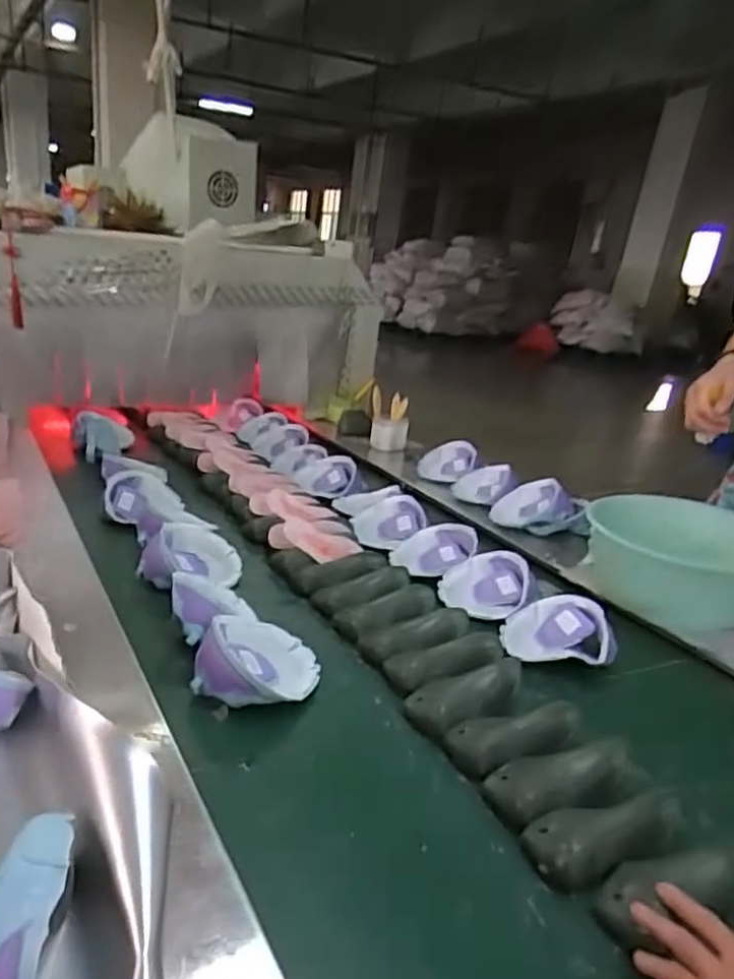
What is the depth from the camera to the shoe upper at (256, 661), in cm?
87.6
